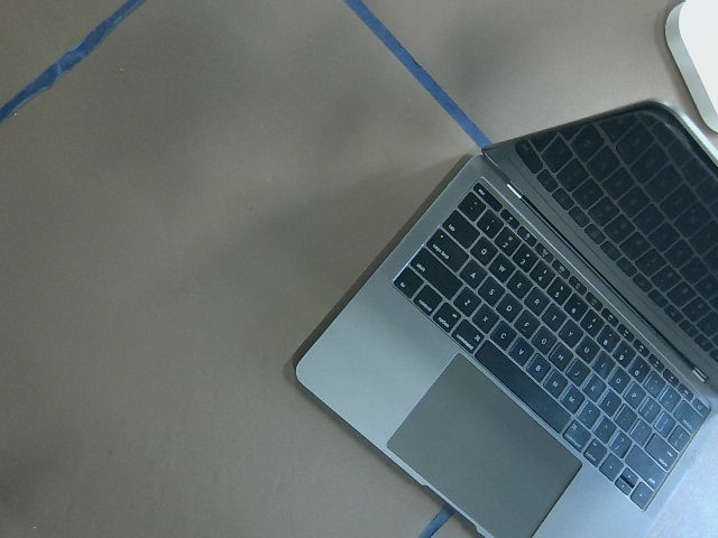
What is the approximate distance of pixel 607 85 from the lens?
16.66 inches

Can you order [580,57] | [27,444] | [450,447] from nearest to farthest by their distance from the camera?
1. [27,444]
2. [450,447]
3. [580,57]

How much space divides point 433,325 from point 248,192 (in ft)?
0.53

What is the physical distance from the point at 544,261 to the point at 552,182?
90mm

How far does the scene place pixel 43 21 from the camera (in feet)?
1.07

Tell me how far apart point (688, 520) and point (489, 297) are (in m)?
0.26

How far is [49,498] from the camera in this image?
32.0cm

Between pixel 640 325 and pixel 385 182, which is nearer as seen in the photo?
pixel 385 182

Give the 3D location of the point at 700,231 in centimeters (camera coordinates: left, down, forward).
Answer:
(-16.4, -2.0, 25.0)

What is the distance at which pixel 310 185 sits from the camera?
36.3 cm

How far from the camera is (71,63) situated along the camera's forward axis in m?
0.33

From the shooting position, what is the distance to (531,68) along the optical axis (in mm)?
407

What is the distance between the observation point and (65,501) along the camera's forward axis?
12.67 inches

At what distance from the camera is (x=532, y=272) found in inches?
15.67

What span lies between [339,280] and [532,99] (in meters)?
0.21

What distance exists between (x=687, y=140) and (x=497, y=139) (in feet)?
0.70

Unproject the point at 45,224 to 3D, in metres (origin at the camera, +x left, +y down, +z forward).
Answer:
(0.195, -0.029, 0.324)

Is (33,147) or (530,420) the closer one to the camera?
(33,147)

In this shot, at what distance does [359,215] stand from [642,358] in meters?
0.26

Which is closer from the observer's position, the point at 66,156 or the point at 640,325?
the point at 66,156

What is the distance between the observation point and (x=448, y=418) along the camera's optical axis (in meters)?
0.38

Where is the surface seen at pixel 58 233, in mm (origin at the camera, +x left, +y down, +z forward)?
(188, -24, 326)

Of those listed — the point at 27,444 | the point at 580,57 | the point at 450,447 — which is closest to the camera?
the point at 27,444
